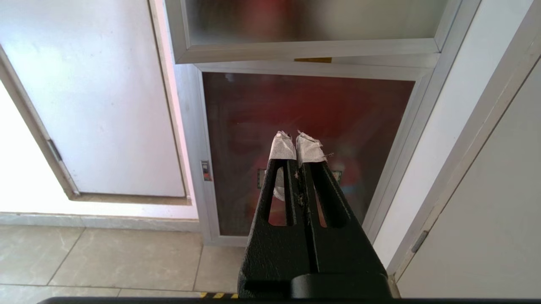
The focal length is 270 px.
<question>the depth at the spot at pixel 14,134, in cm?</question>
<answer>107 centimeters</answer>
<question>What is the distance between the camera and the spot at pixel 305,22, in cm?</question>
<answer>63 centimeters</answer>
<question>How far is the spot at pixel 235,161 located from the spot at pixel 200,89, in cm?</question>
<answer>26 centimeters</answer>
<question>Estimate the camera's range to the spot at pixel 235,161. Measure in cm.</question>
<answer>88 centimeters</answer>
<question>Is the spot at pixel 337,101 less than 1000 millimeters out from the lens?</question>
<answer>yep</answer>
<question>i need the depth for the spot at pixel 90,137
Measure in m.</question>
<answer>1.10 meters</answer>
